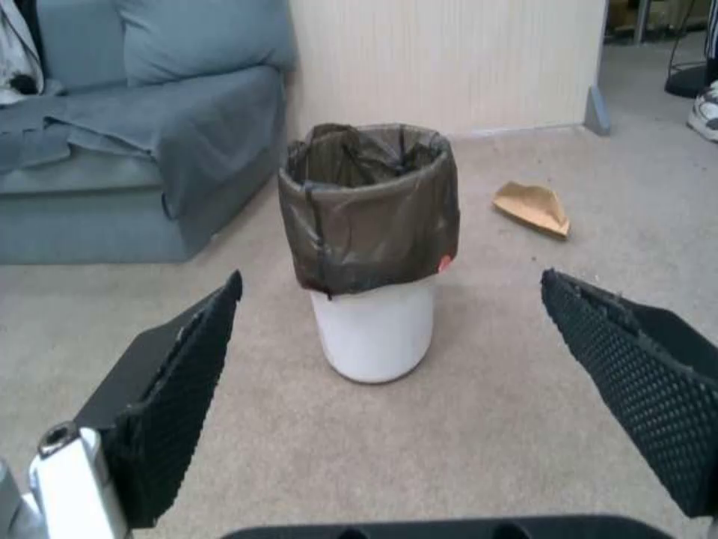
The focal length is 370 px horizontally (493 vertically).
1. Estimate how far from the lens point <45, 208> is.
approximately 39.2 in
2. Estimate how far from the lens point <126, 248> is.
approximately 39.8 in
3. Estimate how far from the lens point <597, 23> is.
approximately 53.5 in
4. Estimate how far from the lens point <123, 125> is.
approximately 33.2 in
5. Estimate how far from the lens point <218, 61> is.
approximately 55.1 in
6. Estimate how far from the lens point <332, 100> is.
approximately 63.5 in
